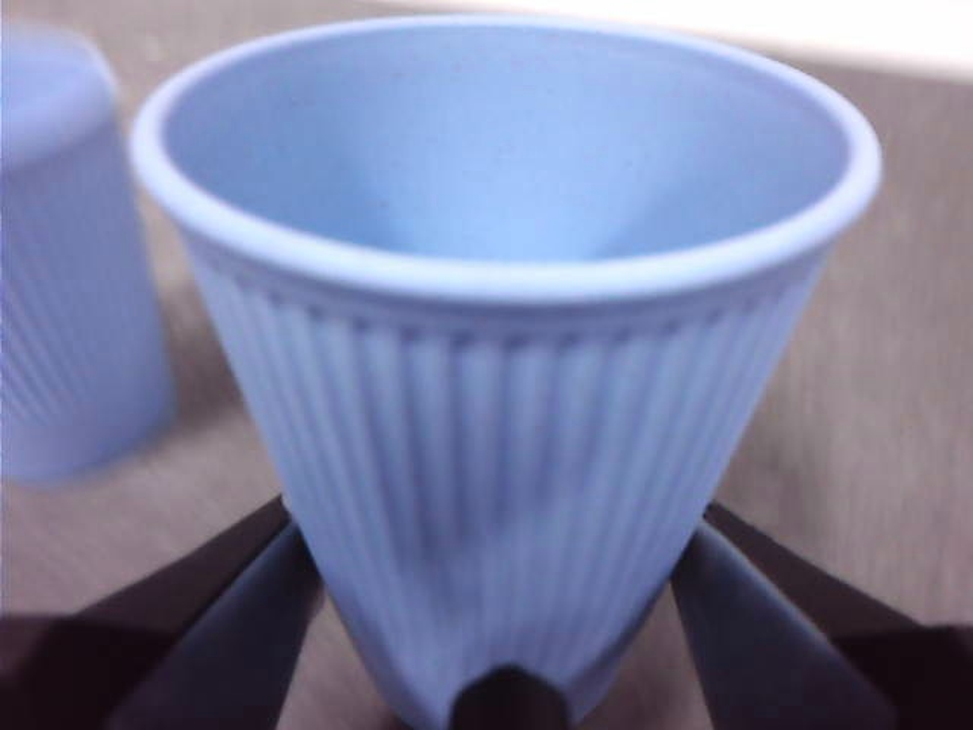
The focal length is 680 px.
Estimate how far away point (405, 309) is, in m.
0.050
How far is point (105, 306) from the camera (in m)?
0.173
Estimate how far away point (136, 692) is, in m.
0.069
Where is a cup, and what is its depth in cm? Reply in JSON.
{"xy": [508, 254], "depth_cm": 11.6}
